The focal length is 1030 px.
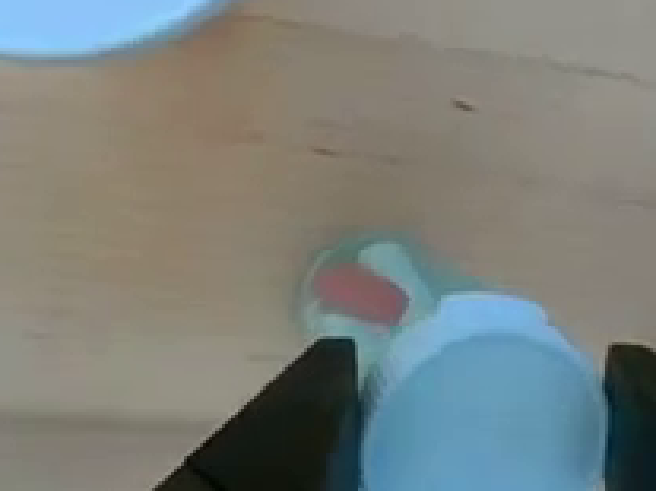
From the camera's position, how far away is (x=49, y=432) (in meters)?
0.163

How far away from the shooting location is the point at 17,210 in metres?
0.155

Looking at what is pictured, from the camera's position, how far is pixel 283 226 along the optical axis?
6.24 inches

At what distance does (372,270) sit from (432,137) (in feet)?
0.074

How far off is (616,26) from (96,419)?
10.1 cm

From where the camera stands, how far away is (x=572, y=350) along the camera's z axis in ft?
0.328

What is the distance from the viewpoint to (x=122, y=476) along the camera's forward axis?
0.541ft

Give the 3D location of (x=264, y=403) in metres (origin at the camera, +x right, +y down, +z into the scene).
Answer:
(-0.005, 0.013, 0.088)

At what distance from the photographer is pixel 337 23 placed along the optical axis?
0.153m

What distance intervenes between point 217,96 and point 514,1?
0.155 ft

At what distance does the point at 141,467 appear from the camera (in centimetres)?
16.5

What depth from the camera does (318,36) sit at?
15.3 cm

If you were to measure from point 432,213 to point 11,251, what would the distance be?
0.209 ft

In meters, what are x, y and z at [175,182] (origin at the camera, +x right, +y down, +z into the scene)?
(-0.023, -0.010, 0.156)

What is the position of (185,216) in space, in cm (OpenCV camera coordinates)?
(-2.1, -0.4, 15.7)

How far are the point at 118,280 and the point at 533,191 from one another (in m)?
0.066

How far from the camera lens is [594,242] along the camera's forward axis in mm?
163

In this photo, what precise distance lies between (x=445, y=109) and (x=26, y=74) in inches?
2.43
